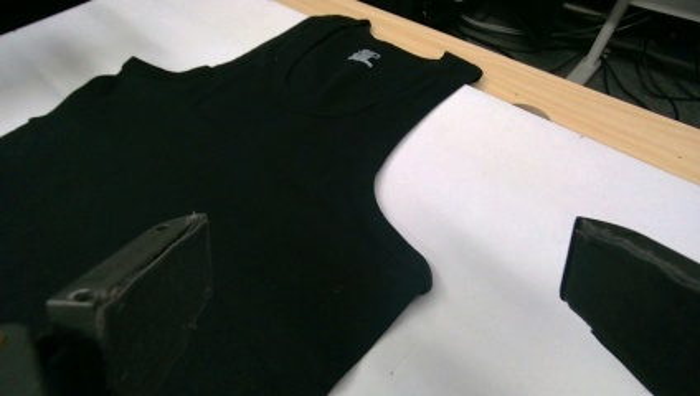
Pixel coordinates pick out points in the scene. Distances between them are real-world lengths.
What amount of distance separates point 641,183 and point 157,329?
31.7 cm

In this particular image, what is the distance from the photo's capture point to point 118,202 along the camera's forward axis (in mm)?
273

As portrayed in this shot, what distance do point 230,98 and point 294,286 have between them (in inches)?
8.03

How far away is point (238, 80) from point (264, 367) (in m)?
0.27

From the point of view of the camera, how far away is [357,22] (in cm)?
42.3

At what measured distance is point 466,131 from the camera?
0.991 ft

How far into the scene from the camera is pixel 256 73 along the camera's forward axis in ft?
1.18

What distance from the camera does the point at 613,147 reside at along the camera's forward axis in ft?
1.02

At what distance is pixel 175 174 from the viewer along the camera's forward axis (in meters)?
0.29

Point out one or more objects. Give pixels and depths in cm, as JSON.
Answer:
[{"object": "collar", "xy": [364, 56], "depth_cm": 36.9}]

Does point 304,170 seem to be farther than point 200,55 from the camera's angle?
No

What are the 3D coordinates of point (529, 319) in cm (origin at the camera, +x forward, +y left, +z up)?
(20.7, -10.4, -7.1)

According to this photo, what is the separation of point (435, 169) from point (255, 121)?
0.16 m

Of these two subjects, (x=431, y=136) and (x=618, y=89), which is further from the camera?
(x=618, y=89)

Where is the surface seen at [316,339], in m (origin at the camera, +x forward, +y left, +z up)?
(0.207, 0.019, -0.081)

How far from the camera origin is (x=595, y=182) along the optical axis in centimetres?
26.3

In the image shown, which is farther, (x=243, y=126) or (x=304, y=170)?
(x=243, y=126)

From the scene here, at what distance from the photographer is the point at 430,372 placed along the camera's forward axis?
194 mm
